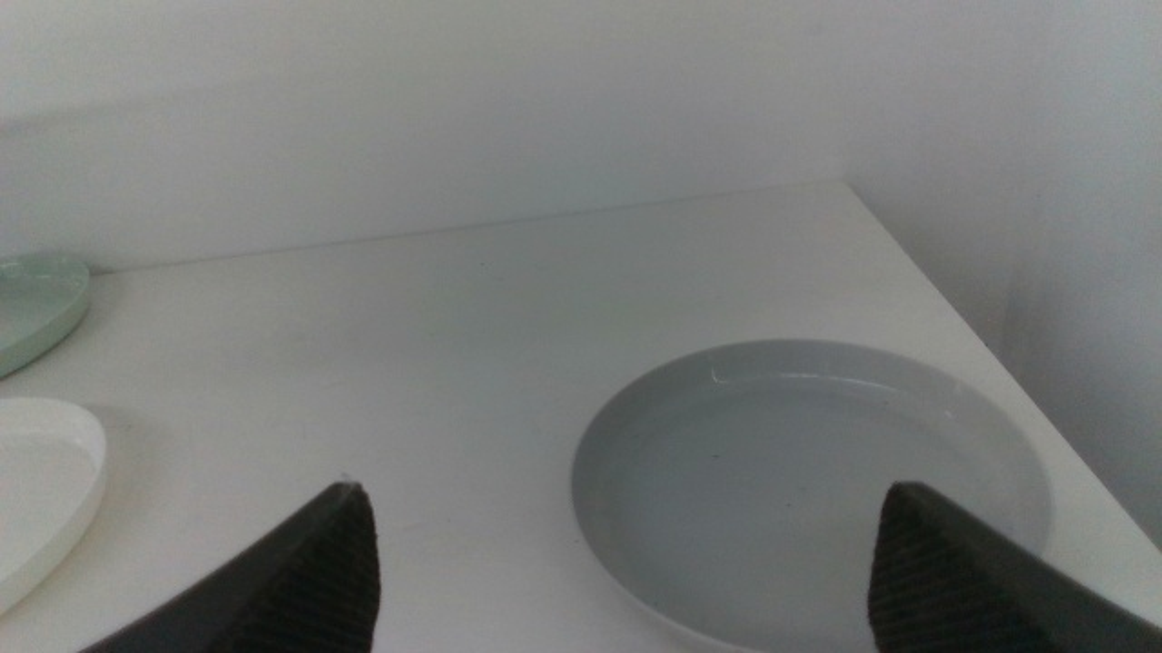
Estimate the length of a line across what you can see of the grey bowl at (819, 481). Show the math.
True span ≈ 18.9 cm
Edge pixels: (572, 496), (1050, 496)
Apparent span = 1050 - 572 = 478 px
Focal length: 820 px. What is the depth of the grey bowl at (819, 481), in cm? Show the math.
Distance = focal length * true span / apparent span = 820 * 18.9 / 478 = 32.4 cm
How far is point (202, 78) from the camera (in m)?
0.562
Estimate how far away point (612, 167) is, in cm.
61.1
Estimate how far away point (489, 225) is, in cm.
63.5
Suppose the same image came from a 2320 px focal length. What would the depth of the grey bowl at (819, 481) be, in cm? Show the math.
Distance = focal length * true span / apparent span = 2320 * 18.9 / 478 = 91.7 cm
